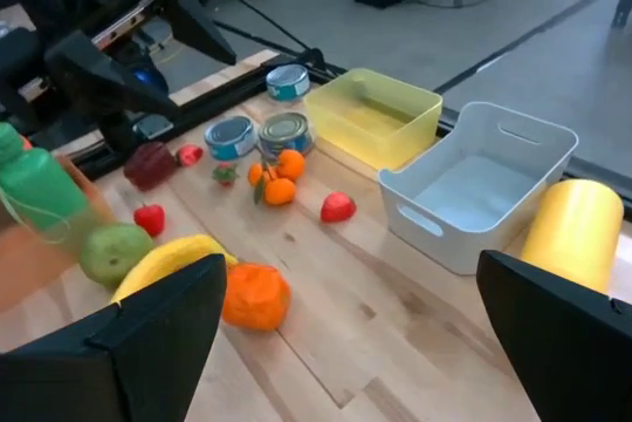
Q1. Before grasping the orange at (255,297), what lateral and vertical alignment move is needed in inches?
A1. 3 inches left, 6 inches down

Q2. Along the direction of approach, how far does the orange at (255,297) lie ahead of the tips in inches?
A2. 8 inches

